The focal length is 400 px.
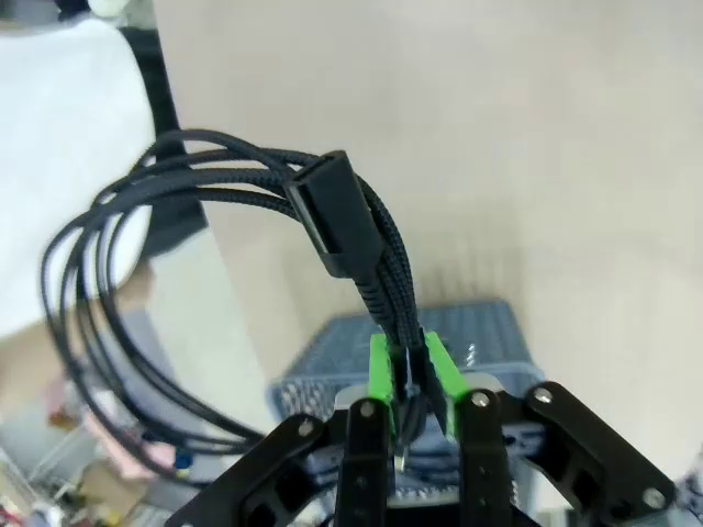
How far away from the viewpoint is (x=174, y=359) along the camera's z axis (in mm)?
1918

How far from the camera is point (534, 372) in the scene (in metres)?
0.25

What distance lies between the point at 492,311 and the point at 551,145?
0.16 m

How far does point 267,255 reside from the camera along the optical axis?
0.41 metres

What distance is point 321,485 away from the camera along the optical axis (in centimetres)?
10.4

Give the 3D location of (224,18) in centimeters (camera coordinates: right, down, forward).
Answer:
(-12.7, -24.7, 32.1)

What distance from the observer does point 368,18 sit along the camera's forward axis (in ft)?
0.98

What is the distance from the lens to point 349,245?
11.2cm

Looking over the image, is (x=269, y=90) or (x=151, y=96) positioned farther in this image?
(x=151, y=96)

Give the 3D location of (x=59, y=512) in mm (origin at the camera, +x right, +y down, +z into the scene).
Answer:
(-2065, 1695, 1849)

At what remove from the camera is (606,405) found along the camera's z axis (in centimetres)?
38.6

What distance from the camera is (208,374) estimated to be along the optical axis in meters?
1.90

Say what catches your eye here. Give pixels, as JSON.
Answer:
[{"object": "braided cable", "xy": [379, 257]}]

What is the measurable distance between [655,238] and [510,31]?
0.24 m

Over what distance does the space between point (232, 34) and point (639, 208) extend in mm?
421

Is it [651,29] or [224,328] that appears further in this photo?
[224,328]

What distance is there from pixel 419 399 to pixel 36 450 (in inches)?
152.53

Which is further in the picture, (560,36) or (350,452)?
(560,36)
